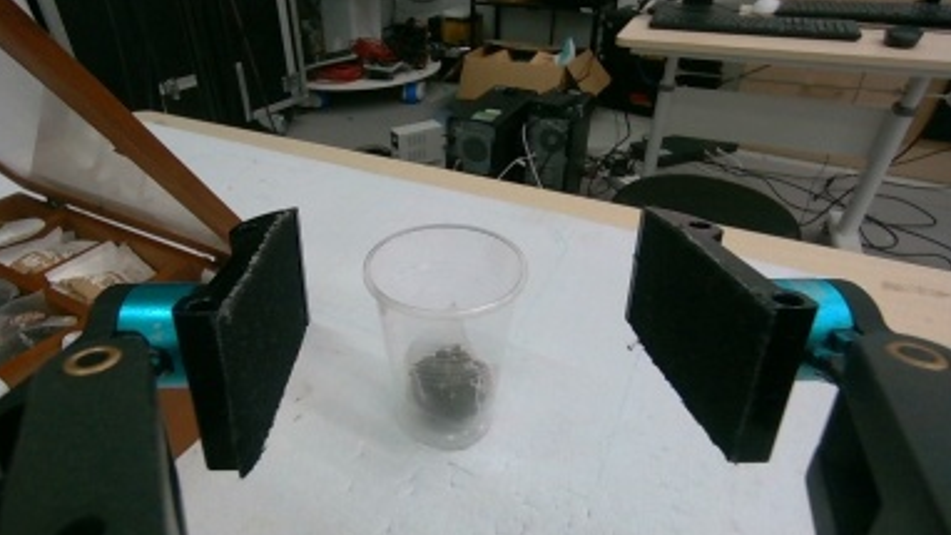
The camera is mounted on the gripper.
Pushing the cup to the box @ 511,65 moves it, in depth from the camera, farther
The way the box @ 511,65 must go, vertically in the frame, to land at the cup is down.
